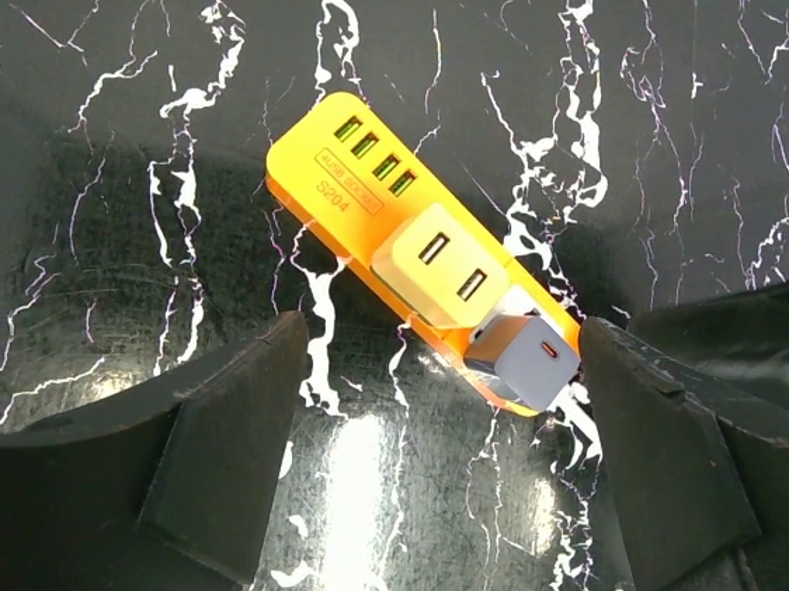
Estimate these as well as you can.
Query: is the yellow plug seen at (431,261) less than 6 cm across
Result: yes
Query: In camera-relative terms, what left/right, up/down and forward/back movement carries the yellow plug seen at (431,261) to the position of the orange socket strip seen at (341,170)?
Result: 3.8 cm left, 3.7 cm up, 3.8 cm forward
